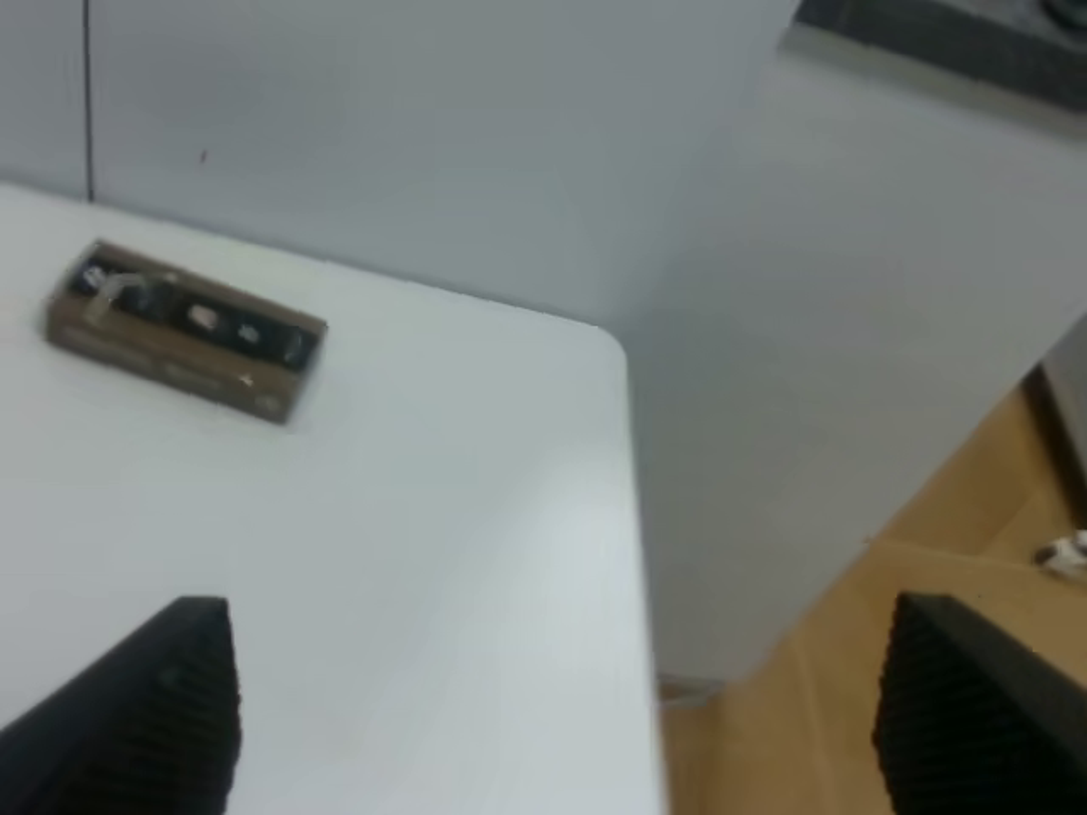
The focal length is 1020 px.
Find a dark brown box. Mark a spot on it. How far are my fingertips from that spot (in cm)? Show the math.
Where the fingertips would meet: at (579, 678), depth ≈ 12.0 cm
Dark brown box: at (228, 347), depth ≈ 63.2 cm
Ahead = object depth - fingertip depth = 63.2 - 12.0 = 51.2 cm
Right of the fingertips ≈ -19.6 cm
Down from the fingertips ≈ -7.3 cm
Distance = √(ahead² + right² + down²) = √(51.2² + (-19.6)² + (-7.3)²) = 55.3 cm
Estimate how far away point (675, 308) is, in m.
0.833
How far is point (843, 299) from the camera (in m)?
0.827
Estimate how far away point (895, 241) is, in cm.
78.2
